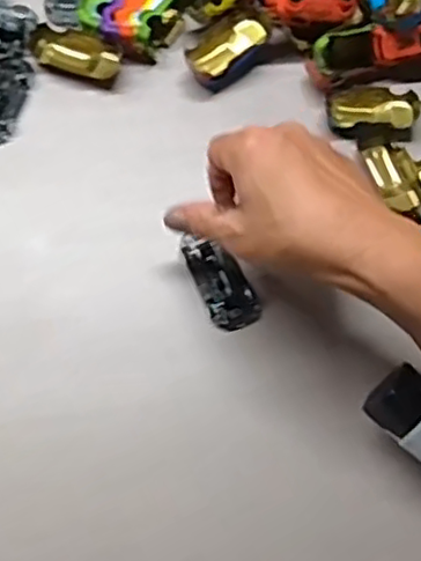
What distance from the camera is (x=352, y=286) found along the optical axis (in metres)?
0.35

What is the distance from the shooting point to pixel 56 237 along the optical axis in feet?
1.53

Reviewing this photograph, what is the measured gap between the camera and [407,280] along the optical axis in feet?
1.12

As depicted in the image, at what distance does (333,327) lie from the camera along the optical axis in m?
0.45

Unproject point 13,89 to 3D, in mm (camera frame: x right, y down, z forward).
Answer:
(-134, -130, 500)

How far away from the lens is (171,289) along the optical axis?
1.491 feet

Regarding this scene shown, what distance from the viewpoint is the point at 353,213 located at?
358 millimetres

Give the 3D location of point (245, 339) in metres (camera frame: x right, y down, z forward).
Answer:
(0.022, 0.036, 0.444)

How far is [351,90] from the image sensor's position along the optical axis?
503mm

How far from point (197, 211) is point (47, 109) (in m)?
0.16

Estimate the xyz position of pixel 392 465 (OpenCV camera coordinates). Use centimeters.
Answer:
(10.3, 10.4, 40.9)

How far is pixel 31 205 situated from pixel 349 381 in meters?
0.23

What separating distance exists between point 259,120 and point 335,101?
55 mm

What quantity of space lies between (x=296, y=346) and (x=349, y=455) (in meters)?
0.07

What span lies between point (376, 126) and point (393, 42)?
0.06 m

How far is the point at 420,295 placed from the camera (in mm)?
343

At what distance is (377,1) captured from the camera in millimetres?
507
